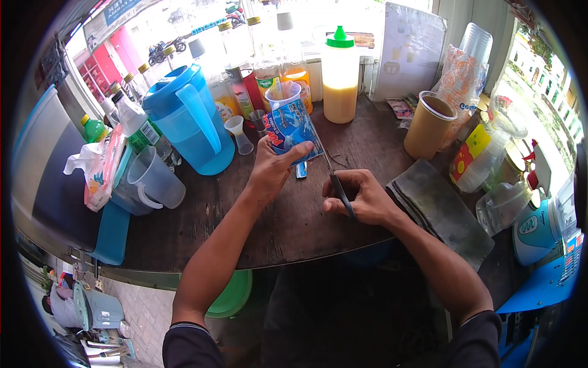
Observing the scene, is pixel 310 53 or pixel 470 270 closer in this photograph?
pixel 470 270

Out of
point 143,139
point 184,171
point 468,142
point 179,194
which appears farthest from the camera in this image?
point 184,171

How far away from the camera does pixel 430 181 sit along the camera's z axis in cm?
32.3

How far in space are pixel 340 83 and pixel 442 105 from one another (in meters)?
0.23

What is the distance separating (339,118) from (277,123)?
206 millimetres

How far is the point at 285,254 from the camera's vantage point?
30.3 cm

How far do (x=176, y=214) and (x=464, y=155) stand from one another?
25.45 inches

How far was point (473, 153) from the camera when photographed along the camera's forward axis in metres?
0.25

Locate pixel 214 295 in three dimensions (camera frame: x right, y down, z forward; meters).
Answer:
(-0.146, 0.185, 0.256)

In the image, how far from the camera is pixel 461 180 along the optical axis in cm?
30.0

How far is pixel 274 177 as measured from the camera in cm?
27.4

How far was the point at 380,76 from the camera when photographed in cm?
40.1

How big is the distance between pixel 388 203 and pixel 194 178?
1.387 feet

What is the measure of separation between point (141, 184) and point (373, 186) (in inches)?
16.50

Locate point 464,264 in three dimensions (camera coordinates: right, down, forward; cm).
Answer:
(25.3, 12.2, 18.8)

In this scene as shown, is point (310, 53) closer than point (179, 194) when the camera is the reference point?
Yes

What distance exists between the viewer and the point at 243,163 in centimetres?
41.9

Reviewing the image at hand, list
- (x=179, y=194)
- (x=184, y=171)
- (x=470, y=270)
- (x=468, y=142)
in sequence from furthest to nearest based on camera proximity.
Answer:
(x=184, y=171)
(x=179, y=194)
(x=468, y=142)
(x=470, y=270)

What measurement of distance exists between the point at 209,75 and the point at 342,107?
0.32m

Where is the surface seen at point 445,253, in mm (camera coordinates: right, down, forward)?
(223, 103, 212)

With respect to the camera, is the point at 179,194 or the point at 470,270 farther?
the point at 179,194

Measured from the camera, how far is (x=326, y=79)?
0.36 m

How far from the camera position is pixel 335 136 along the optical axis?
1.394 feet
